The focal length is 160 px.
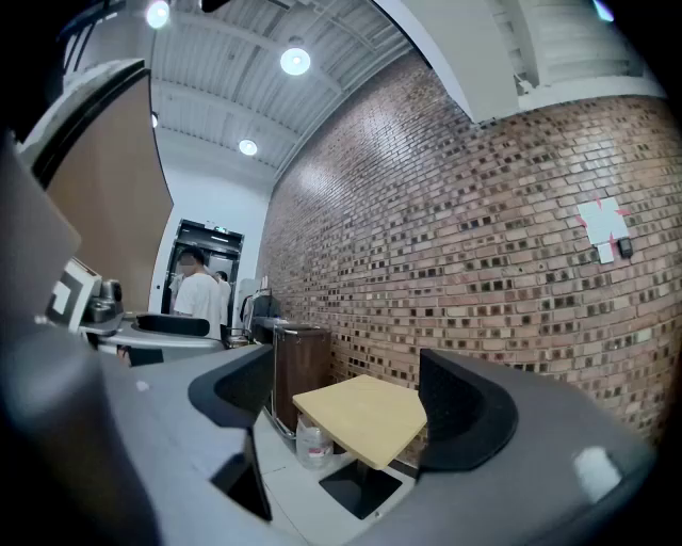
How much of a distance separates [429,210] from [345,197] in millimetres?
1030

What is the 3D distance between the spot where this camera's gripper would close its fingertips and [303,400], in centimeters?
90.2

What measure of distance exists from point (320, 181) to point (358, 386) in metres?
2.63

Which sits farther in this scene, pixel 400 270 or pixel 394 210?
pixel 394 210

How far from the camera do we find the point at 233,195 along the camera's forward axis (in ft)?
13.64

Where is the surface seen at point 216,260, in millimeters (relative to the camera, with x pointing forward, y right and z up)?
(3951, -3657, 278)

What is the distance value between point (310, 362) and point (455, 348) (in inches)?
39.99

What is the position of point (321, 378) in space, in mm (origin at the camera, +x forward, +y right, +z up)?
(1204, -187, -908)

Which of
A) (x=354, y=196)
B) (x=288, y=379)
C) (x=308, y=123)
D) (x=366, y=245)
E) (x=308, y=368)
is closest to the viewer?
(x=288, y=379)

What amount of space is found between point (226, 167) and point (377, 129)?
5052mm

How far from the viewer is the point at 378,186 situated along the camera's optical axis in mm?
1388

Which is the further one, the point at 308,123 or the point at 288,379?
the point at 308,123

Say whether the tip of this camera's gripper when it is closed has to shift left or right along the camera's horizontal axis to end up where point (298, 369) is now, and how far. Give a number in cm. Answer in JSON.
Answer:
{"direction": "left", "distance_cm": 33.0}

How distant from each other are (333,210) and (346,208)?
0.27 m

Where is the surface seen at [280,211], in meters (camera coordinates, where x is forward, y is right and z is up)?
(3.688, -1.542, 1.445)

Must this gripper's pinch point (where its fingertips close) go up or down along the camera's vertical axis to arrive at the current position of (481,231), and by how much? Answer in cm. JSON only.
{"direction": "up", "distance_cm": 26.8}

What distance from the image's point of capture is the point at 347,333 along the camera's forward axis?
1347mm

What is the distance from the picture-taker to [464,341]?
70.4cm

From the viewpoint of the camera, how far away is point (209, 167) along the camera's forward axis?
3.61 meters

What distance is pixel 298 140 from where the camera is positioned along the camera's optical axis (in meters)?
3.72

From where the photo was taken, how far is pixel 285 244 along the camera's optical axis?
2919 mm

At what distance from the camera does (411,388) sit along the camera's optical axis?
0.84m

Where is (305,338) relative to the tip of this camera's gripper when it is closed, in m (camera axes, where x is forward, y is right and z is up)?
(1.042, -0.282, -0.464)

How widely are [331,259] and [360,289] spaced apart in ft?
1.76

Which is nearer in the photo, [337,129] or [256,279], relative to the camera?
[337,129]

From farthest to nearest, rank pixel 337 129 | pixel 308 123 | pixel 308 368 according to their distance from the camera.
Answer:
pixel 308 123, pixel 337 129, pixel 308 368

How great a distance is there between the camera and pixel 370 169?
1.52m
